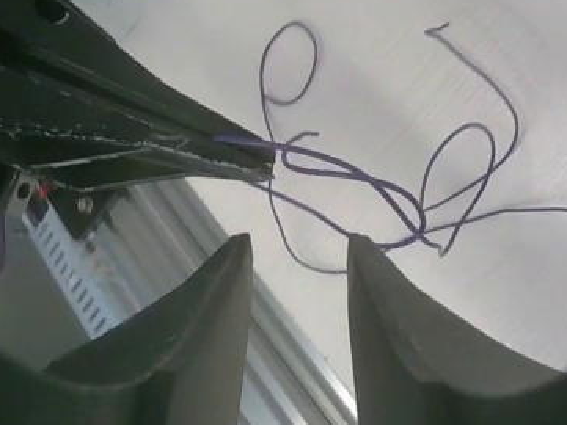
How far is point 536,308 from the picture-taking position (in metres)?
0.352

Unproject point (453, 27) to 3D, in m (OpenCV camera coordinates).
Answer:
(0.107, -0.117, 0.379)

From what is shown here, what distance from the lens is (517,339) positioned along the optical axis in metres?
0.357

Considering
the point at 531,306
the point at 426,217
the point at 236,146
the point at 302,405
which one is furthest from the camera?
the point at 302,405

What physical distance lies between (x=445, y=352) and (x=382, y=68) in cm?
34.5

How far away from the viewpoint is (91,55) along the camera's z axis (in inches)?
7.05

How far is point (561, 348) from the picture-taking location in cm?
34.5

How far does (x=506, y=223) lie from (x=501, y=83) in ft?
0.277

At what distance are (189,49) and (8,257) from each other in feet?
0.922

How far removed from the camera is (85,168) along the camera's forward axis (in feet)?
0.721

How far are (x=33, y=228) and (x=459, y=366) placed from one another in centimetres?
56.8

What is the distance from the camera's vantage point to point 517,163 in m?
0.358

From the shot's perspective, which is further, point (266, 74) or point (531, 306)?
point (266, 74)

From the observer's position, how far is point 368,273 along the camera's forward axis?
0.117 metres

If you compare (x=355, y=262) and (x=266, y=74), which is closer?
(x=355, y=262)

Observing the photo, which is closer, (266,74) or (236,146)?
(236,146)

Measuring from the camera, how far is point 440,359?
3.06 inches

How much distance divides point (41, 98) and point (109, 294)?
0.376 m

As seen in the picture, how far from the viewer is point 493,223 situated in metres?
0.365

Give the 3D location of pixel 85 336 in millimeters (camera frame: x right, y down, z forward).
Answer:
(-172, 107, 541)

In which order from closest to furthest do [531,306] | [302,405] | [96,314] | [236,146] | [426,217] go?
[236,146]
[531,306]
[426,217]
[302,405]
[96,314]

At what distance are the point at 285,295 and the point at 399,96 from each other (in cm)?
16.0

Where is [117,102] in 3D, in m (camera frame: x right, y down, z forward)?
(-0.050, -0.033, 0.185)
